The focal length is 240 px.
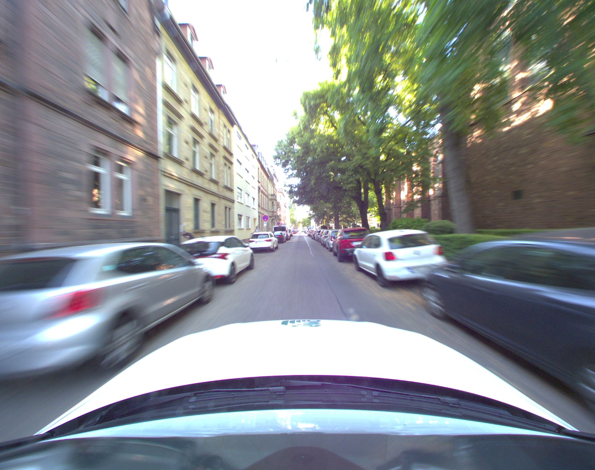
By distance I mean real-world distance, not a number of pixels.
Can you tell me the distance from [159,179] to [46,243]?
5378 millimetres

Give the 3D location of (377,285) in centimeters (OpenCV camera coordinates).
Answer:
(217, 136, 663)

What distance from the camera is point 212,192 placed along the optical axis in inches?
673

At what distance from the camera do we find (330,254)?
1490 cm

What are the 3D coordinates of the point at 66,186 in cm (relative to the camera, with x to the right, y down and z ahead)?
(-612, -126, 634)

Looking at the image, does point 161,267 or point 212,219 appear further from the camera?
point 212,219

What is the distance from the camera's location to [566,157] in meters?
11.9

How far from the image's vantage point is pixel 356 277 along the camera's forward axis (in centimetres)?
772

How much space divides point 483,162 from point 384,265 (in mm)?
16727

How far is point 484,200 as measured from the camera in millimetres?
17382

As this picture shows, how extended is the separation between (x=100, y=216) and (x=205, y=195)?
8780 millimetres

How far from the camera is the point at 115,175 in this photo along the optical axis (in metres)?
8.00

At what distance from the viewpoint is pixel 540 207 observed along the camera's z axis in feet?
43.9

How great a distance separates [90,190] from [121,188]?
2.10 meters

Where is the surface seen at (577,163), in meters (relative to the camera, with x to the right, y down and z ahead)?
(13.43, -3.42, 11.47)

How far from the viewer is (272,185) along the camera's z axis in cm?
5407

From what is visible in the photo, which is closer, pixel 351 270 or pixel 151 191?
pixel 351 270

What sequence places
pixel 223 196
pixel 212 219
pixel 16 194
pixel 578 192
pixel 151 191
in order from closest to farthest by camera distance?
pixel 16 194
pixel 151 191
pixel 578 192
pixel 212 219
pixel 223 196

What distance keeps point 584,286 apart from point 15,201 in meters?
9.32

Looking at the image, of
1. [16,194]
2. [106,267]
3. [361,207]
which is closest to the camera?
[106,267]

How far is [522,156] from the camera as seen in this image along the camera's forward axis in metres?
14.2

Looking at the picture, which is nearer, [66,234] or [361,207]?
[66,234]

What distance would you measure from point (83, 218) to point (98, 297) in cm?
585
